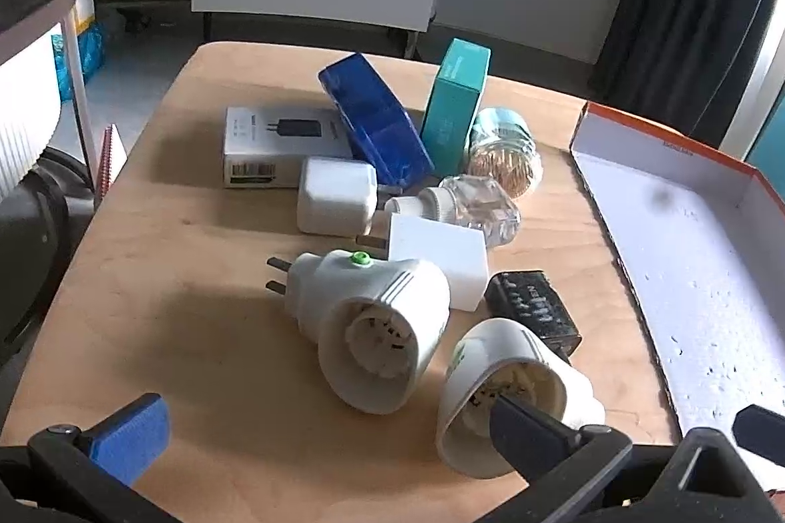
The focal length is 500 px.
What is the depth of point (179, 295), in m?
0.22
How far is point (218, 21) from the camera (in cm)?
139.2
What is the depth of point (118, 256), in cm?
23.4
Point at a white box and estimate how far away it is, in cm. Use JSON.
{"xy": [268, 146], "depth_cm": 26.9}
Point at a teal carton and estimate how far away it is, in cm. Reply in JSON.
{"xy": [461, 77], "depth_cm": 27.3}
